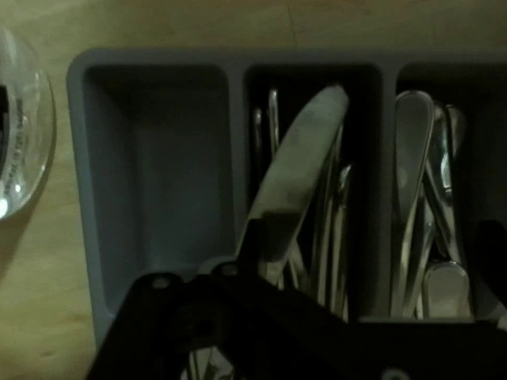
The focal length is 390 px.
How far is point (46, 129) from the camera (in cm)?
19.3
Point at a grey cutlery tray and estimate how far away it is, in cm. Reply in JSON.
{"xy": [158, 169], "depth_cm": 20.6}
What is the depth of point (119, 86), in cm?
17.7
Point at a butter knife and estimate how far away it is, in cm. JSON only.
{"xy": [301, 152], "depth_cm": 15.5}
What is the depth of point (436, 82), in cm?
18.2
